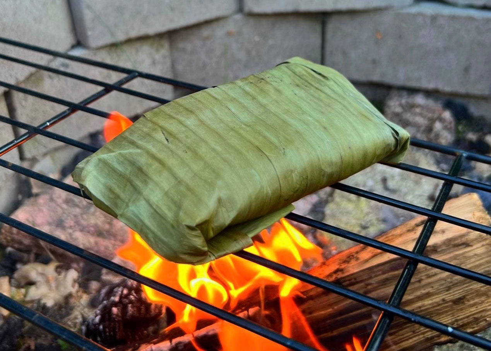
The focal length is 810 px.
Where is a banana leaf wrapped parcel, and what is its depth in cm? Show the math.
Location: (237, 158)
Opposite edges: (97, 204), (377, 111)
Apparent size = √((377 − 97)² + (204 − 111)²) = 295 px
Physical size ≈ 17.8 cm
Depth = focal length × physical size ÷ apparent size = 810 × 17.8 ÷ 295 = 48.9 cm
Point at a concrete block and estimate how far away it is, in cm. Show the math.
Location: (80, 90)
Opposite edges: (19, 120), (170, 55)
Apparent size = √((170 − 19)² + (120 − 55)²) = 164 px
Physical size ≈ 15.2 cm
Depth = focal length × physical size ÷ apparent size = 810 × 15.2 ÷ 164 = 75.1 cm
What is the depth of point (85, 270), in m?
0.645
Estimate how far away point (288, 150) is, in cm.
48.8
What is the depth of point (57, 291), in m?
0.627
